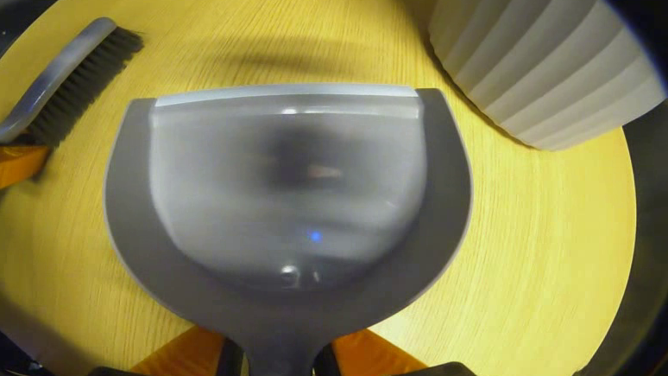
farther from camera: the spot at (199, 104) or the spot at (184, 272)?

the spot at (199, 104)

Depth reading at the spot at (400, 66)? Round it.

19 cm

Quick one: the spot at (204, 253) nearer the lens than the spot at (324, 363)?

no

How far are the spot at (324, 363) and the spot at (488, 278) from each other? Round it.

13 cm

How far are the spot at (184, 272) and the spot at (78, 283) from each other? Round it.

11 cm

